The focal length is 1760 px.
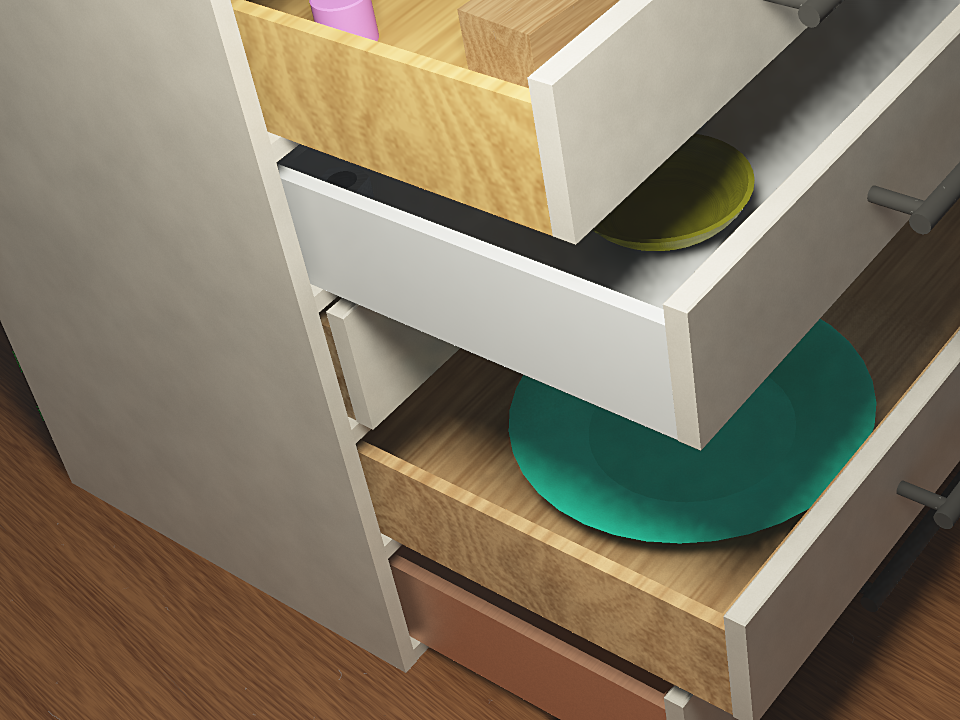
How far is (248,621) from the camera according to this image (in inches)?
44.08

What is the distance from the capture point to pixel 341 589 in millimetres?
1055

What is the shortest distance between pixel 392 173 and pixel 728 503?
0.308 m

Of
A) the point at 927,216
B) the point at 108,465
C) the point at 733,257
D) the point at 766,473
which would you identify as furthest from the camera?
the point at 108,465

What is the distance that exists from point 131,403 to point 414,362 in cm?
22.8

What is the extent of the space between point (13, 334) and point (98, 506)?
0.480 feet

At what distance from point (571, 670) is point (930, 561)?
0.825 feet

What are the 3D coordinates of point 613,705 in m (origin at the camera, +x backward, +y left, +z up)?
(-0.960, -0.073, -0.189)

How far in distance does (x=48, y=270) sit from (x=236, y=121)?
0.283 metres

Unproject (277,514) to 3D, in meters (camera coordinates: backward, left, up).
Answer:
(-1.048, 0.121, -0.092)

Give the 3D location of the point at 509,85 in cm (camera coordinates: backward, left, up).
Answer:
(-70.6, -1.2, 11.0)

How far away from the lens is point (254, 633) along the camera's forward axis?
1111mm

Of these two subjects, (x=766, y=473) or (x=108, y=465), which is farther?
(x=108, y=465)

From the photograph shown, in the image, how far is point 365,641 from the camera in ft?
3.542

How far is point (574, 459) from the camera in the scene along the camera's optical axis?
1.019 m

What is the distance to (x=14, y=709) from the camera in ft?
3.594

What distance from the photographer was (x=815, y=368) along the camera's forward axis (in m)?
1.039

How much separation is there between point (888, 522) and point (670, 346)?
25.8 cm

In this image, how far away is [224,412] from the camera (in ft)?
3.309

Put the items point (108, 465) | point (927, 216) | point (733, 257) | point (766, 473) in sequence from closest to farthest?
point (733, 257) < point (927, 216) < point (766, 473) < point (108, 465)

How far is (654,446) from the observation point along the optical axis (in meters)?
1.023

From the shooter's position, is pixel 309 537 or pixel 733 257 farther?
pixel 309 537

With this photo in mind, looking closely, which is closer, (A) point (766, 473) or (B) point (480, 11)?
(B) point (480, 11)
